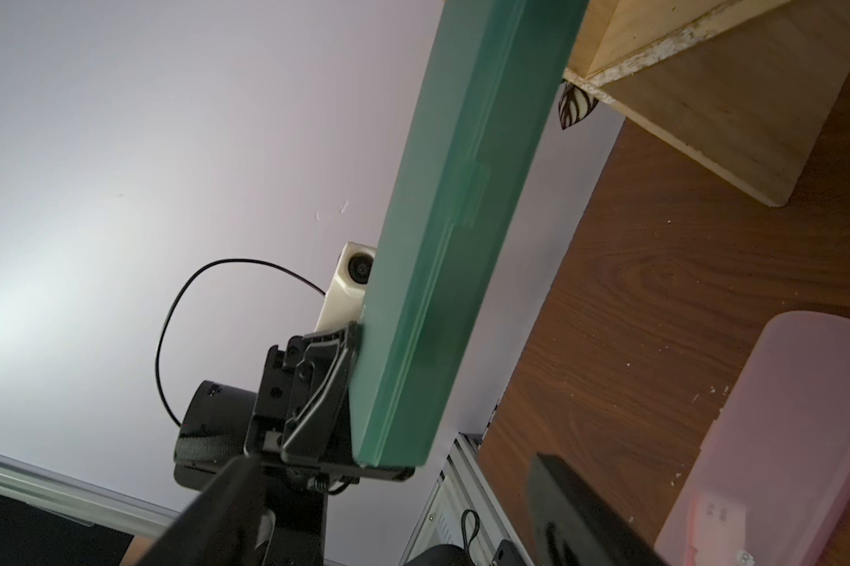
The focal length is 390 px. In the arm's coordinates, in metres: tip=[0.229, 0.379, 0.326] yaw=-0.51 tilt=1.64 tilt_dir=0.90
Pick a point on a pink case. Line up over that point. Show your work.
Pink case: at (824, 382)
Going straight down, the gripper lands: right of the picture
Error right in the picture: about 0.059 m, ignoring height (the point only appears left of the landing spot because of the viewpoint)
Error up in the picture: about 0.149 m
Picture right, in the arm's axes = (cos(yaw), sin(yaw)) = (cos(-0.51), sin(-0.51)) = (0.873, -0.488)
Picture up, in the arm's axes = (-sin(yaw), cos(yaw)) = (0.488, 0.873)
Move = error right * picture right + error up * picture up = 0.059 * (0.873, -0.488) + 0.149 * (0.488, 0.873) = (0.124, 0.101) m
Target = tip + move = (0.229, 0.379) + (0.124, 0.101) = (0.353, 0.480) m
Length of the move = sqrt(0.124^2 + 0.101^2) = 0.160 m
Lined up before the move (within 0.02 m)? 0.160 >= 0.02, so no
